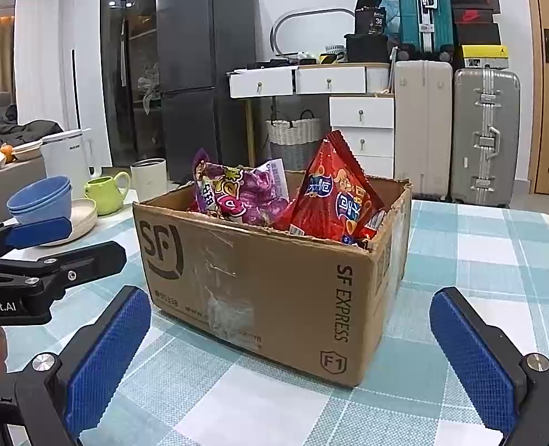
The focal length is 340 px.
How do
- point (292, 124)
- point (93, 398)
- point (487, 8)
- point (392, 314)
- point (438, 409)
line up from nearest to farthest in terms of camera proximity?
point (93, 398), point (438, 409), point (392, 314), point (487, 8), point (292, 124)

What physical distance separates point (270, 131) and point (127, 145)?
76.20 inches

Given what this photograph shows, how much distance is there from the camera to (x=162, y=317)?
33.2 centimetres

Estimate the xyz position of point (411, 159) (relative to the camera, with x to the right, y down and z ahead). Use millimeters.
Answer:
(790, -358, 1829)

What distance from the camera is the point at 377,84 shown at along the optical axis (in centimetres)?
181.5

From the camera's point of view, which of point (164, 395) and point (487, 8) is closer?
point (164, 395)

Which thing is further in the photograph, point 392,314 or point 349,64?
point 349,64

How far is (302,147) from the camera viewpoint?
224.6cm

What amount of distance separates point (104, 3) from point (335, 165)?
13.074 feet

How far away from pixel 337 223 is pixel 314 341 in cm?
8.7

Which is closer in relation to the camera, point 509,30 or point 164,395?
point 164,395

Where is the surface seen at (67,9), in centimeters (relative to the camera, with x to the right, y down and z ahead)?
(-258.7, -251.7, 298.3)

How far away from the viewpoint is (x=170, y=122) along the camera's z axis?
2.758 m

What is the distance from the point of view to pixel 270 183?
34.1cm

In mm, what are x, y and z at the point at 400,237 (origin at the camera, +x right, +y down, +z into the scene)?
(107, 13, 278)

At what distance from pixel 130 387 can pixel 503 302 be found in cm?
36.8

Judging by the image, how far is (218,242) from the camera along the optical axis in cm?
24.4

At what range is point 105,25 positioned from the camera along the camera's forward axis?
115.82 inches

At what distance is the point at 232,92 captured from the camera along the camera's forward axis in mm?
2290

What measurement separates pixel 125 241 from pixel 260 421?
401 millimetres

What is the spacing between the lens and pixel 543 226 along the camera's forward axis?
439 millimetres

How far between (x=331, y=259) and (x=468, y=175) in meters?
1.829

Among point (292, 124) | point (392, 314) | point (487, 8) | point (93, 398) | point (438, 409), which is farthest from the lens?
point (292, 124)
